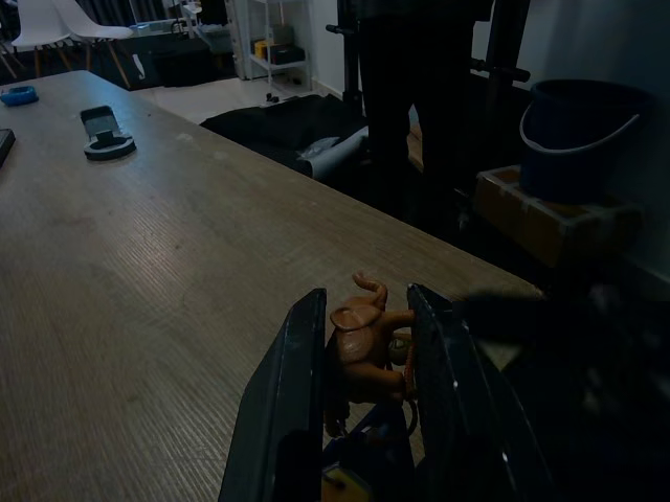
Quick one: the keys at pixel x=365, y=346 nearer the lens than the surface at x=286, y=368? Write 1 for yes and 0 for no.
0
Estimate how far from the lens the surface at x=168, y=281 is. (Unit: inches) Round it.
14 inches
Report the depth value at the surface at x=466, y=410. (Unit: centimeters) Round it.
7 centimeters
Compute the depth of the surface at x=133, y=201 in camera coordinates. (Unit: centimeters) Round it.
47 centimeters
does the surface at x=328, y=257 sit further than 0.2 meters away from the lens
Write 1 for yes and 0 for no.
1
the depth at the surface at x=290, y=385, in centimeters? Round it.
7 centimeters
